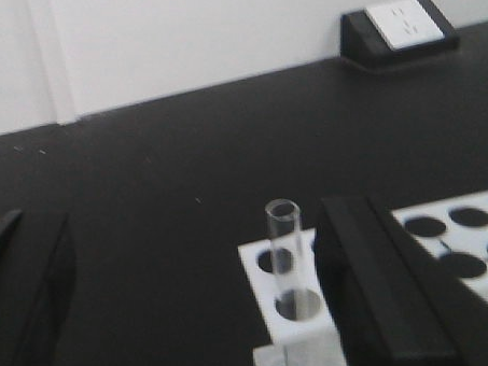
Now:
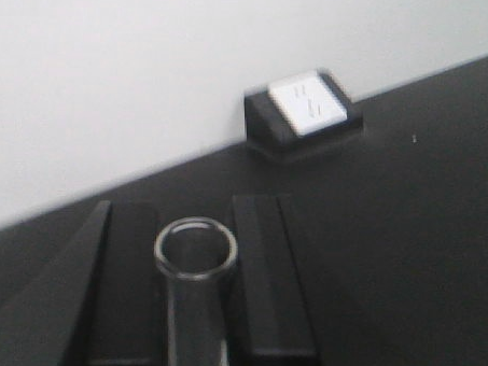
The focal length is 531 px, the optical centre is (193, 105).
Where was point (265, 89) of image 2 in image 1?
[362, 9]
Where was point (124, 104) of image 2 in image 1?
[230, 10]
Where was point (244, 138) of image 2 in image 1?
[337, 53]
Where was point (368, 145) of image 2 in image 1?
[462, 63]
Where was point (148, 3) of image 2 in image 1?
out of view
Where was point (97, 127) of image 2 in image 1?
[205, 29]
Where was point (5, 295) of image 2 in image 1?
[125, 149]
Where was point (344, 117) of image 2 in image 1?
[440, 36]
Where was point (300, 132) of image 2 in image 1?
[394, 47]
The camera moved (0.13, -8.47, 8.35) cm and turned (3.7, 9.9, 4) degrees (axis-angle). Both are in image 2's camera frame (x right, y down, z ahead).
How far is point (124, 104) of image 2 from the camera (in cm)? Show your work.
In image 1: (230, 10)
Lens distortion: small
Without the rotation = (230, 10) rotated by (-3.7, -9.9, -4) degrees = (133, 46)
Shift in y = 46 - 104 = -58 px
Pixels from centre = 46 - 105 = -59 px
Depth = (focal length × move down - pixels from centre × move ahead) / shift = (531 × (-8.47) - (-59) × 8.35) / (-58) = (-4497.57 - (-492.65)) / (-58) = -4004.92 / (-58) = 69.1 cm
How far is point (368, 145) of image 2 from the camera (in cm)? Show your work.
In image 1: (462, 63)
Lens distortion: small
Without the rotation = (462, 63) rotated by (-3.7, -9.9, -4) degrees = (352, 85)
Shift in y = 85 - 145 = -60 px
Pixels from centre = 85 - 105 = -20 px
Depth = (focal length × move down - pixels from centre × move ahead) / shift = (531 × (-8.47) - (-20) × 8.35) / (-60) = (-4497.57 - (-167)) / (-60) = -4330.57 / (-60) = 72.2 cm
